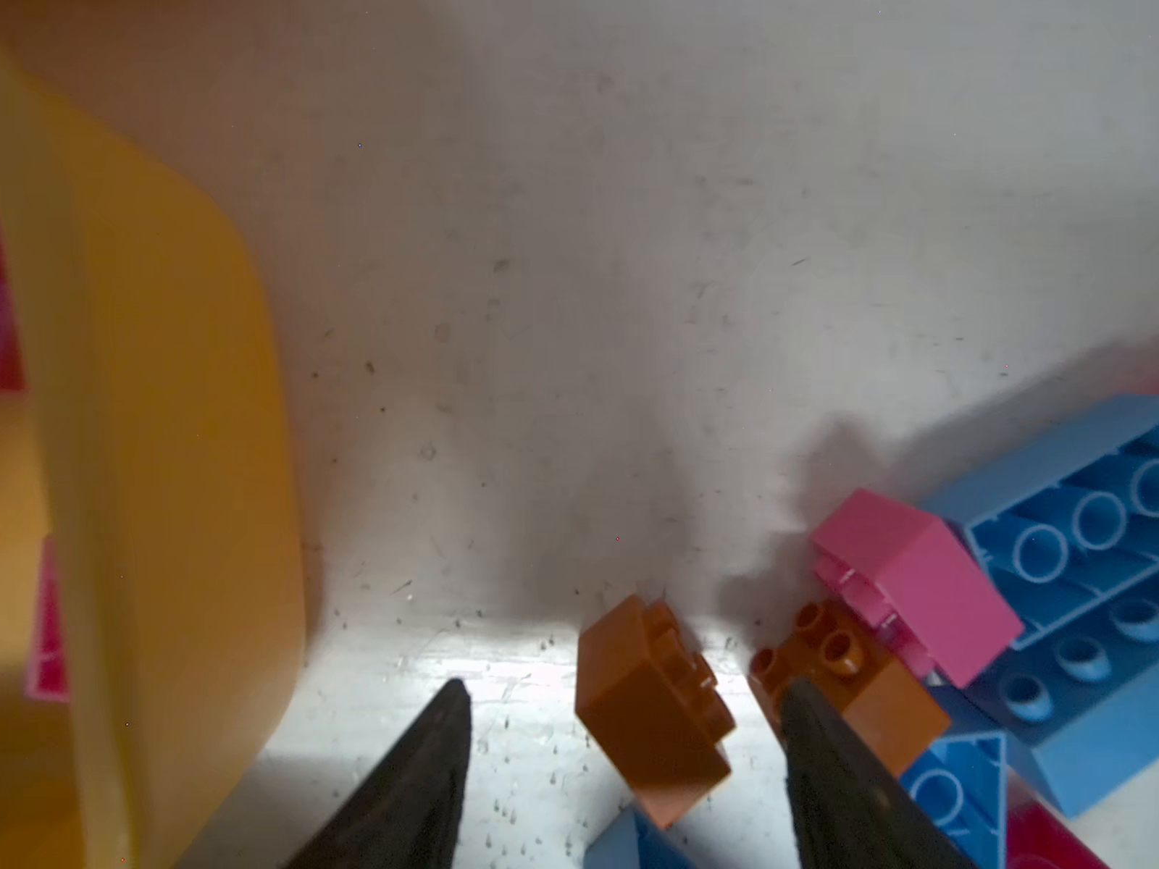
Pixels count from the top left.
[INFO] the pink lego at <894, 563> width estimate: 1.0 inches.
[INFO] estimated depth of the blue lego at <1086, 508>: 4.7 inches.
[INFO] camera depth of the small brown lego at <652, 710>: 4.1 inches.
